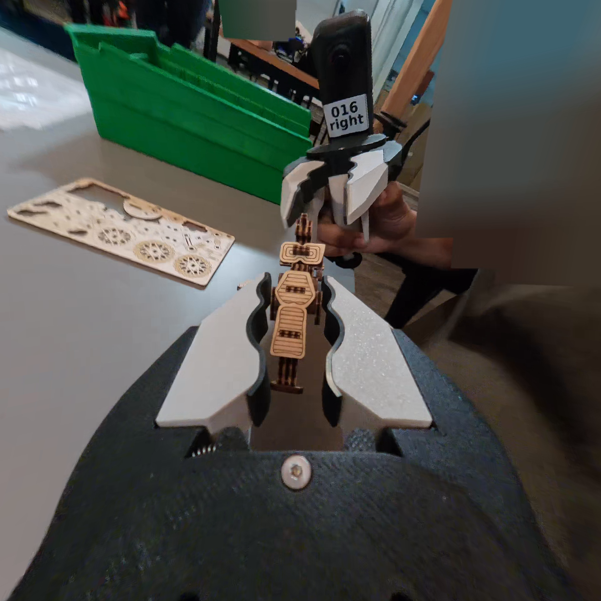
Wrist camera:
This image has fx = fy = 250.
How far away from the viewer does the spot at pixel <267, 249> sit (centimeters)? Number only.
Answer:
31.1
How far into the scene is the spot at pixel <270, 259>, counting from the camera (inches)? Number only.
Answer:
11.8
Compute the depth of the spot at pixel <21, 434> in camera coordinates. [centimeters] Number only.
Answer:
12.8
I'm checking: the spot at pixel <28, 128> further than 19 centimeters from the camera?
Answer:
yes
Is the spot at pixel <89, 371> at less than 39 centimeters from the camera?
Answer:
yes
